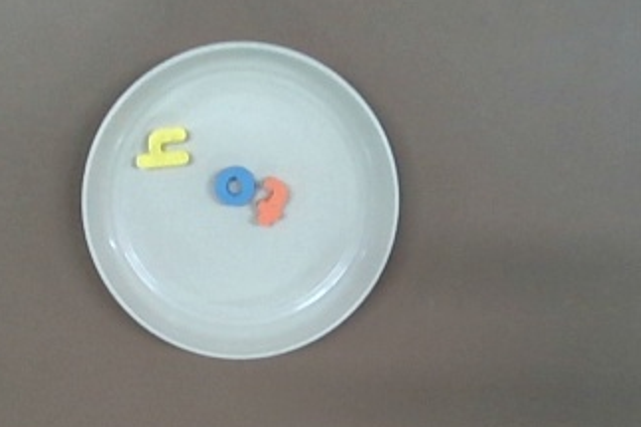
Give your best guess for how wide the plate at pixel (225, 284) is. Reply in plain English.
The plate at pixel (225, 284): about 19.7 centimeters.
Tell me how far into the scene the plate at pixel (225, 284) sits, measured from the camera. Reply in plain English.
About 51.5 centimeters.
